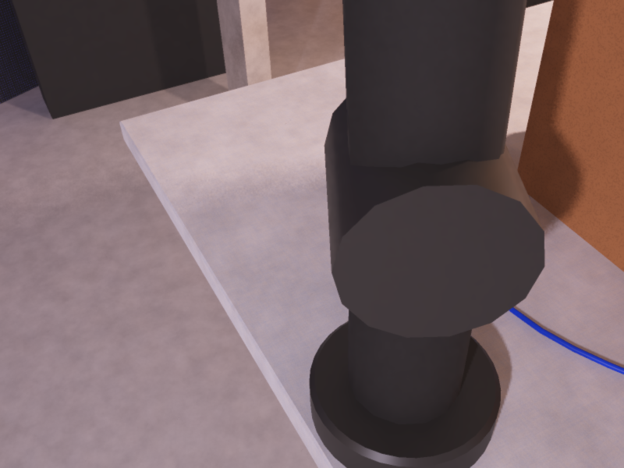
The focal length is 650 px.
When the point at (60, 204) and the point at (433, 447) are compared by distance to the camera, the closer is the point at (433, 447).
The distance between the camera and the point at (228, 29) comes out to 217.4 centimeters.
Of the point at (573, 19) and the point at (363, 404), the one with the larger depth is the point at (573, 19).
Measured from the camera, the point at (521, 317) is 54.3 centimeters away.
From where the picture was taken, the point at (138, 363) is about 155.2 centimeters away.
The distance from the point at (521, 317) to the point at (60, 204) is 178.3 centimeters.
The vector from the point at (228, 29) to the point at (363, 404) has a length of 193.3 centimeters.
